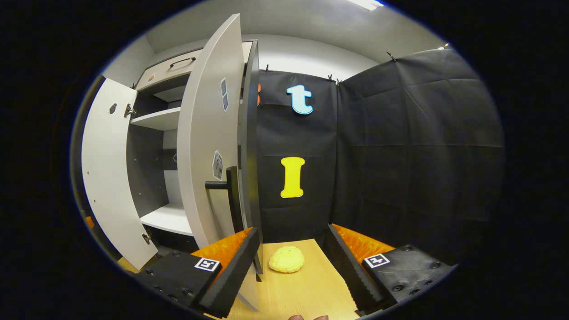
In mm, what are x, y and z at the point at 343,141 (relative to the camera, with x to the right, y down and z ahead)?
(443, -158, 1034)

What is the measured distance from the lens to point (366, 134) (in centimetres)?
81.2

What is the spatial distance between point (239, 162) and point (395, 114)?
31.23 inches

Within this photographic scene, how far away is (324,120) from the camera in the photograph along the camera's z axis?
1074mm

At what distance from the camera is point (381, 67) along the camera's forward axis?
1.925 feet

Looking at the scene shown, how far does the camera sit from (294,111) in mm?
1018

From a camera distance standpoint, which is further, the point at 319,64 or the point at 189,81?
the point at 319,64

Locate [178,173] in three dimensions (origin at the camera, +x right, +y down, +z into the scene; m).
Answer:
(-0.100, 0.013, 0.110)

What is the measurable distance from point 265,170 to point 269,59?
1.09 m

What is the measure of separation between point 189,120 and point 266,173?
90.4 centimetres

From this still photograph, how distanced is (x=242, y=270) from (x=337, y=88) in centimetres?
138.4

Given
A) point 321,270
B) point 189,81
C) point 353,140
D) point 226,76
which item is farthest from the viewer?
point 353,140

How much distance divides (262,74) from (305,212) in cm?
129.9

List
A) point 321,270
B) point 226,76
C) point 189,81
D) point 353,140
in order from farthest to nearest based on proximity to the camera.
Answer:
1. point 353,140
2. point 321,270
3. point 226,76
4. point 189,81

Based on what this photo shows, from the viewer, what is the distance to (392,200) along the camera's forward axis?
60.1 cm

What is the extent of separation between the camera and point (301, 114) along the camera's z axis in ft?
3.39

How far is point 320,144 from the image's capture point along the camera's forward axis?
1.07 meters

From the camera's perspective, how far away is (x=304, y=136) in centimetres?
104.3

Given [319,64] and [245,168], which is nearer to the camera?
[245,168]

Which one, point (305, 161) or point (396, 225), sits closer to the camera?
point (396, 225)

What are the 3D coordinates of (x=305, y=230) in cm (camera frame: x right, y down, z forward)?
(17.4, 66.9, 107.8)

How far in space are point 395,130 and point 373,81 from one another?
0.42 meters

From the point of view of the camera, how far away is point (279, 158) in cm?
101.4
